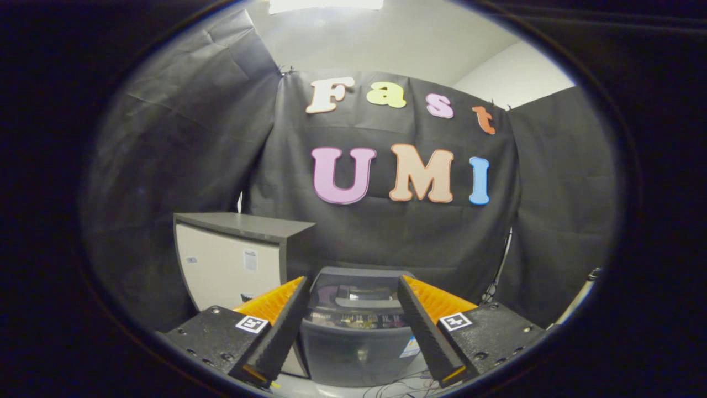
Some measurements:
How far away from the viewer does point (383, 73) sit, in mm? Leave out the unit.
807

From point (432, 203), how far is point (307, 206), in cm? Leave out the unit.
59.0

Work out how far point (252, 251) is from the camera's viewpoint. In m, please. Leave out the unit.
0.297

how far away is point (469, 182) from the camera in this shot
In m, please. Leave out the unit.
0.809

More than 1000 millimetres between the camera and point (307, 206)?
no

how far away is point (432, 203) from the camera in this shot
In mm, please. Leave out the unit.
811

